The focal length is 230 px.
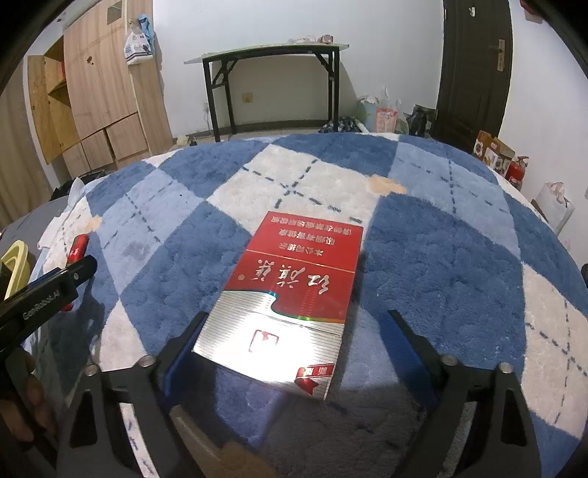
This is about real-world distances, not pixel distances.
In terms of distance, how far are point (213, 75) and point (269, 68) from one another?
0.441 metres

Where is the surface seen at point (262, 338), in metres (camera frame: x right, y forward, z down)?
(-0.013, 0.087, 0.033)

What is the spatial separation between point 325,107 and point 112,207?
191.0cm

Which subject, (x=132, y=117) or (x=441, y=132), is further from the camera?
(x=441, y=132)

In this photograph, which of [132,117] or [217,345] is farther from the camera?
[132,117]

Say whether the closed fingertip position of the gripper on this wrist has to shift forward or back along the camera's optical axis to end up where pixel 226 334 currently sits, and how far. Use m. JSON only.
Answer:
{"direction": "back", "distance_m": 0.042}

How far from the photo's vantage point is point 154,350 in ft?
0.270

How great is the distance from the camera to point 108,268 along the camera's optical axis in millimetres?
114

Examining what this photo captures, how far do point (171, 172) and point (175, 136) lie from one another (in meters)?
2.049

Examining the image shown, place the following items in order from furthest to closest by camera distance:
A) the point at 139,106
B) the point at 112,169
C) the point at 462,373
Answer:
the point at 112,169
the point at 139,106
the point at 462,373

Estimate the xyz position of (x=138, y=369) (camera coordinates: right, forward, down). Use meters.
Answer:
(-0.057, 0.062, 0.041)

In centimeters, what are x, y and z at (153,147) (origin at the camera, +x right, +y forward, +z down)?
(-111.4, 140.8, -85.2)

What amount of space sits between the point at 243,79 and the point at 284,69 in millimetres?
331

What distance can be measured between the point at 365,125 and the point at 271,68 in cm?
88.4

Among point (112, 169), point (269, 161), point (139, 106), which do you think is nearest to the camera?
point (269, 161)

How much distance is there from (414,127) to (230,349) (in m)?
2.032

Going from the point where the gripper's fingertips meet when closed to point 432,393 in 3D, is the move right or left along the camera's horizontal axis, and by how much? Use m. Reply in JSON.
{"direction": "right", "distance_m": 0.048}

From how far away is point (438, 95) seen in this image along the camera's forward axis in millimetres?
1389

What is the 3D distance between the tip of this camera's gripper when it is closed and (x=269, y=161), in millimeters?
120

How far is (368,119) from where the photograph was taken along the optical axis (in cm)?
154.3

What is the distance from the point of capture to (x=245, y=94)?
1489 millimetres

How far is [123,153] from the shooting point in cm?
130.8

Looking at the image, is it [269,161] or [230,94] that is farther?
[230,94]

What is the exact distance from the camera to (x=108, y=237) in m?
0.133

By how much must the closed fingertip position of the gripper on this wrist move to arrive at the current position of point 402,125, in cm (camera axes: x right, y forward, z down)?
(84.4, 133.9, -106.7)

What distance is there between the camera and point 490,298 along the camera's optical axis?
3.45 inches

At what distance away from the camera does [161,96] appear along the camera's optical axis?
134.6cm
